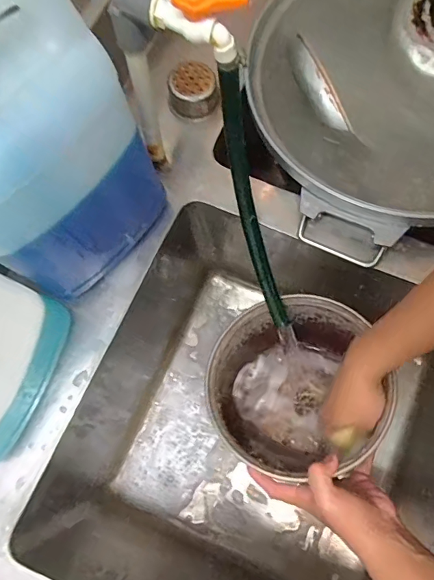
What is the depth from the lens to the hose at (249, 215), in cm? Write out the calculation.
Opposite edges: (222, 68), (277, 328)
Real size across the line of sight: about 31.8 cm
Size in the image = sqrt((277 - 222)^2 + (328 - 68)^2) = 266 px
Focal length: about 430 px
Depth = focal length * real size / size in the image = 430 * 31.8 / 266 = 51.4 cm
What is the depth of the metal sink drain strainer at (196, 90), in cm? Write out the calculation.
Opposite edges: (193, 61), (193, 120)
Real size across the line of sight: about 8.1 cm
Size in the image = 120 - 61 = 59 px
Depth = focal length * real size / size in the image = 430 * 8.1 / 59 = 59.0 cm
